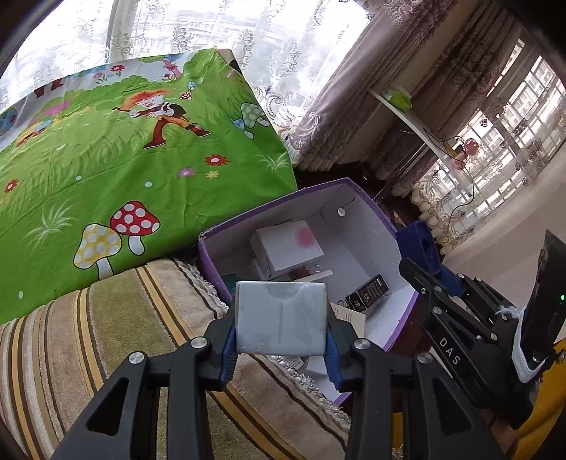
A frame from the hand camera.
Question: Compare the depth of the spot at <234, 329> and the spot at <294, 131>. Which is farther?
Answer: spot at <294, 131>

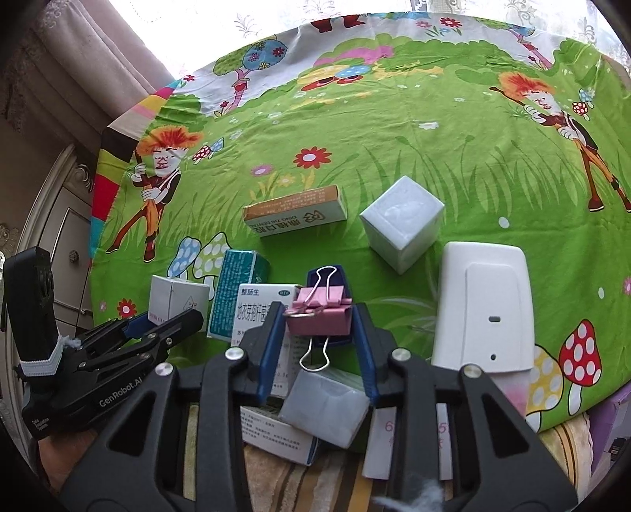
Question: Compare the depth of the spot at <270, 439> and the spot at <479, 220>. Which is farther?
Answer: spot at <479, 220>

